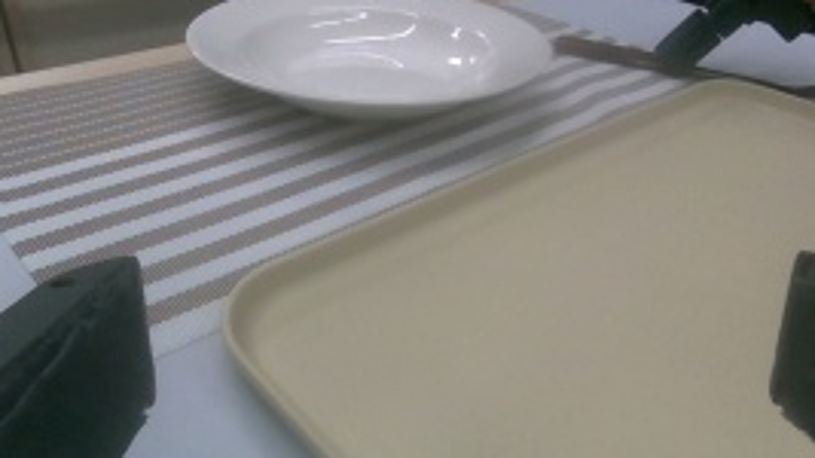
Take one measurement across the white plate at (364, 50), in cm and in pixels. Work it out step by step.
Actual size ≈ 20.1 cm
Edge pixels: (193, 51), (550, 51)
Size in pixels = 550 - 193 = 357 px
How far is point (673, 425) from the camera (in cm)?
19.8
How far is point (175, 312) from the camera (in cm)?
23.2
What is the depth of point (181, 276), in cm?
24.9
